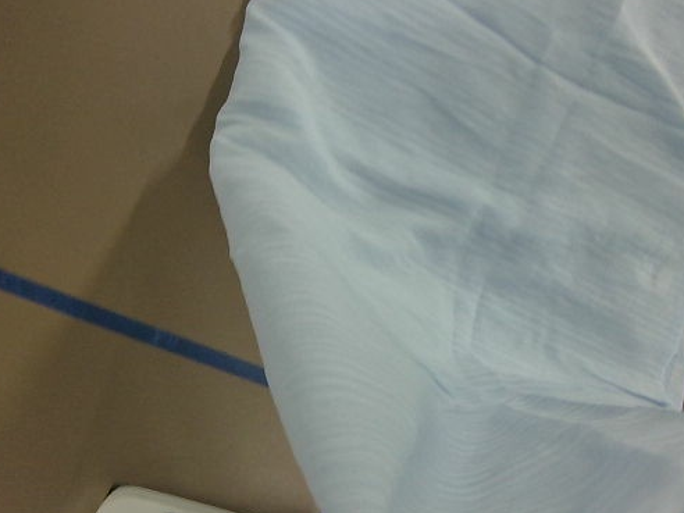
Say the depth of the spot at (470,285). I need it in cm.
40.3 cm
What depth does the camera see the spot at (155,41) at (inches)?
13.3 in
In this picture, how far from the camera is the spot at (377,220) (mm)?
378 mm
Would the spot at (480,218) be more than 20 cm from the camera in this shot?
Yep
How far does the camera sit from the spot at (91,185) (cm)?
33.7 cm
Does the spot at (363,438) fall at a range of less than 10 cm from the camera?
Nope
